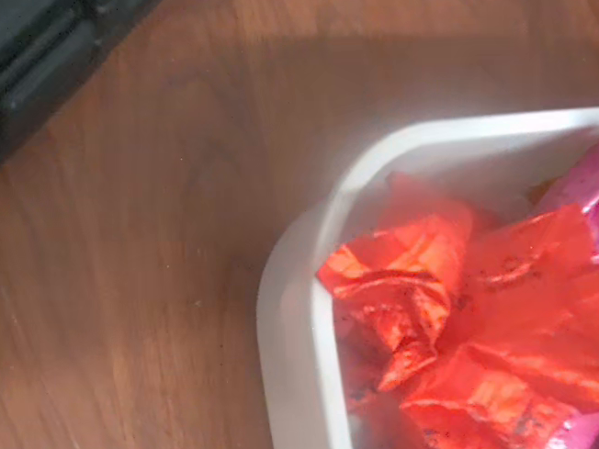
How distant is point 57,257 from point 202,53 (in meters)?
0.082

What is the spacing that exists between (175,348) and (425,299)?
3.32 inches

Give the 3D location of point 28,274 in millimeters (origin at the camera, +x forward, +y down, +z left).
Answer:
(180, 14, 80)

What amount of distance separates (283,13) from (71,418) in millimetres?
152

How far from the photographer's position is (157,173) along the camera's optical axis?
0.202 meters

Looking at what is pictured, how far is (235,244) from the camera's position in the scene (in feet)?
0.692

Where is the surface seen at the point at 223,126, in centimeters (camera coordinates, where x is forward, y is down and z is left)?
(21.6, -3.1, 2.7)

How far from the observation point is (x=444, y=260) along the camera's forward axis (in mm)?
152

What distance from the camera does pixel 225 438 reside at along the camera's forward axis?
0.652 ft

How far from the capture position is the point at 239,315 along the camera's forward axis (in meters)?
0.208

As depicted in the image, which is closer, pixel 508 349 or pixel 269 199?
pixel 508 349

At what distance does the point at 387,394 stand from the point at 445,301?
0.121 ft

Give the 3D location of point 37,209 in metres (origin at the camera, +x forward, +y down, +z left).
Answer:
(0.184, -0.004, 0.078)

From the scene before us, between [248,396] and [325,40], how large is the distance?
0.129 meters

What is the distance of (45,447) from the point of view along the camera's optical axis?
17.5 cm

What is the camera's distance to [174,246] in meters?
0.201

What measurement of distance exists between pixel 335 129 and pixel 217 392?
0.101 metres

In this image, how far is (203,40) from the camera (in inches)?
8.57

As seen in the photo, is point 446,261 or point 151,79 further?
point 151,79

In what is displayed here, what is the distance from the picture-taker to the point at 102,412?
183 millimetres
